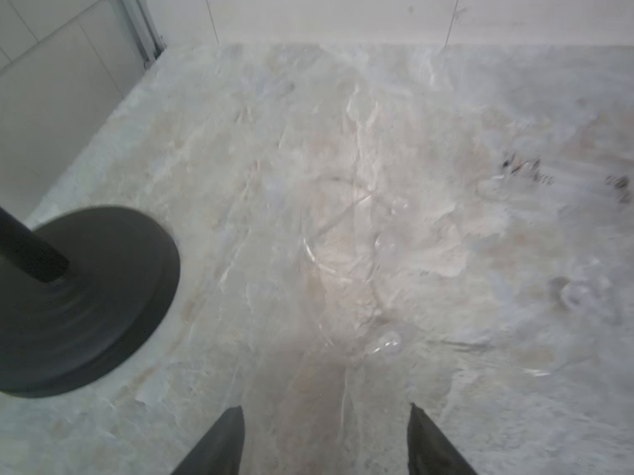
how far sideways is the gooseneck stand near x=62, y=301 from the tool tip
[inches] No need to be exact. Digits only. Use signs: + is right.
-6
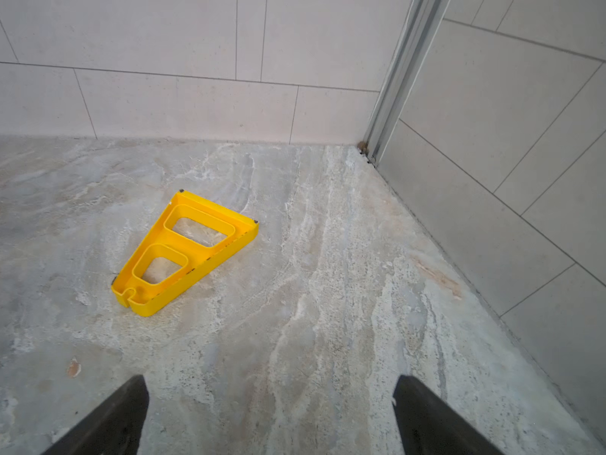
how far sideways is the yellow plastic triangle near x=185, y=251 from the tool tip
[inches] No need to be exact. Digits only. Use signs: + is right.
-3
